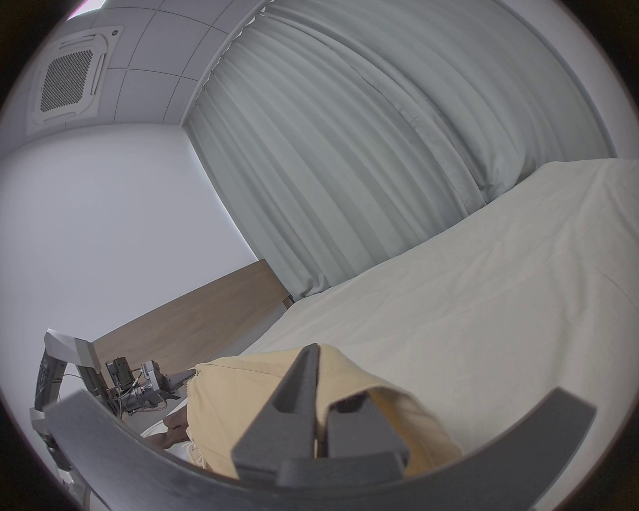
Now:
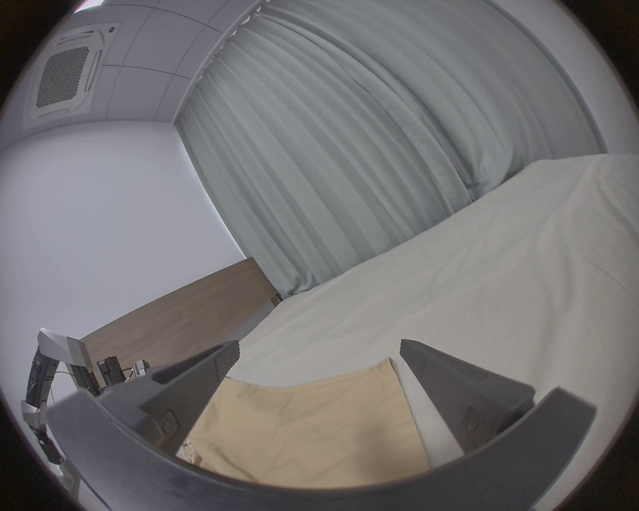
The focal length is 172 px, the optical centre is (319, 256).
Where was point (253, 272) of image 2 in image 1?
[266, 274]
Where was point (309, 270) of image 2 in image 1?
[321, 273]
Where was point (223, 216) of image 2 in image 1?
[234, 218]
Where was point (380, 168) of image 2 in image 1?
[393, 169]
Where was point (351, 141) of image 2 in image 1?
[364, 143]
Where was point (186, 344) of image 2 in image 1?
[200, 346]
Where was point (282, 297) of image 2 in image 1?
[294, 299]
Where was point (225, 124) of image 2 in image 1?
[234, 126]
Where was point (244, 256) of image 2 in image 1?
[256, 258]
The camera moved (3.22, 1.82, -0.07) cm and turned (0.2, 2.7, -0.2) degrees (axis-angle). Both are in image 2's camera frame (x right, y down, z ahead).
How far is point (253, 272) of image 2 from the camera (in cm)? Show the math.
In image 1: (266, 274)
Lens distortion: small
With the camera's turn undone = (266, 274) rotated by (-0.2, -2.7, 0.2) degrees = (257, 275)
Parallax in x = 257 − 253 = 4 px, too small to triangulate
Estimated depth ≈ 136.8 cm
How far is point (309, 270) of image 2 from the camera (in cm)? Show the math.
In image 1: (321, 273)
Lens distortion: small
With the camera's turn undone = (321, 273) rotated by (-0.2, -2.7, 0.2) degrees = (313, 274)
Parallax in x = 313 − 309 = 4 px, too small to triangulate
Estimated depth ≈ 128.2 cm
